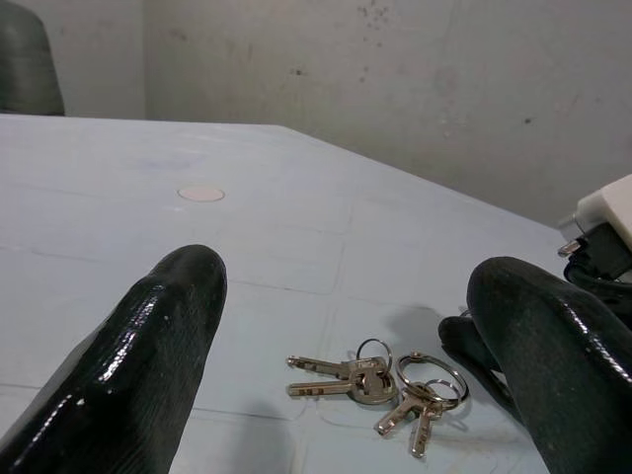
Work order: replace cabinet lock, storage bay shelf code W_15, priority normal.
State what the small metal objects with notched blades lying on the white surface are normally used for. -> They are keys, normally used for opening and closing locks.
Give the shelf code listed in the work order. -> W_15
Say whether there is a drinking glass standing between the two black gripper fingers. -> No, there isn't one.
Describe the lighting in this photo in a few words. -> Dim, fairly even indoor lighting.
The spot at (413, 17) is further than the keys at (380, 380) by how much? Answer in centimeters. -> Approx. 59.7 centimeters.
